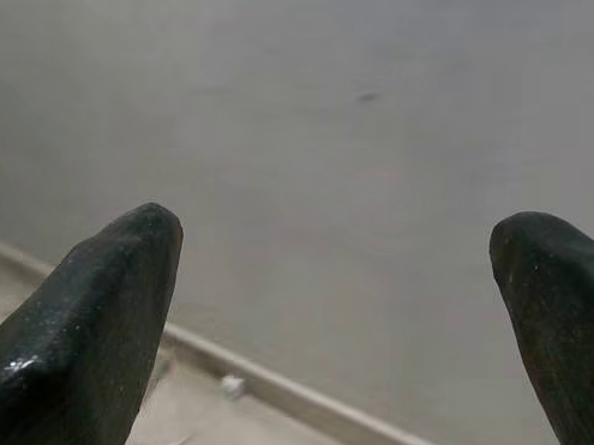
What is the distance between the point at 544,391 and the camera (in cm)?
8.3

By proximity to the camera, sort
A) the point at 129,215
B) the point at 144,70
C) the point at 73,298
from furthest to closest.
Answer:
the point at 144,70
the point at 129,215
the point at 73,298

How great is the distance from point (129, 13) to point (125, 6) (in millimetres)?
13

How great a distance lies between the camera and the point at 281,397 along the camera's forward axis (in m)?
0.945

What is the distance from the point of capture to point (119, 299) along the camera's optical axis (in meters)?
0.069

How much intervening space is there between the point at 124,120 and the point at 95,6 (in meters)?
0.190

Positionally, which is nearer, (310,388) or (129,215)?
(129,215)

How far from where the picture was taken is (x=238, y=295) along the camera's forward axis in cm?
88.4

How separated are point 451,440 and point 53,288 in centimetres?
87.7

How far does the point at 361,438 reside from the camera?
2.921ft

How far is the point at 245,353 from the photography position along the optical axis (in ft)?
3.115

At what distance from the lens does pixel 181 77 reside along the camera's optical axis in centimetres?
78.4

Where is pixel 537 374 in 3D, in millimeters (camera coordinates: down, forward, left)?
(26, 85, -41)

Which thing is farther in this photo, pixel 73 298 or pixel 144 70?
pixel 144 70

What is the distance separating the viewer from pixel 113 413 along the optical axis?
0.072 metres

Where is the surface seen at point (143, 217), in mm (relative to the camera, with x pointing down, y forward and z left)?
(-1, 91, 29)

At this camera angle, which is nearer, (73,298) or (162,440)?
(73,298)

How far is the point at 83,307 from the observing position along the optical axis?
0.063m

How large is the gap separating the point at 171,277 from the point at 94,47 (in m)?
0.837

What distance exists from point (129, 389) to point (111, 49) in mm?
840

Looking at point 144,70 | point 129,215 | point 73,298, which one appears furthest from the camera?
point 144,70

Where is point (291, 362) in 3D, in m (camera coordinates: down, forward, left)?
(0.256, 0.902, 0.011)

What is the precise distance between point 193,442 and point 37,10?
81.8cm
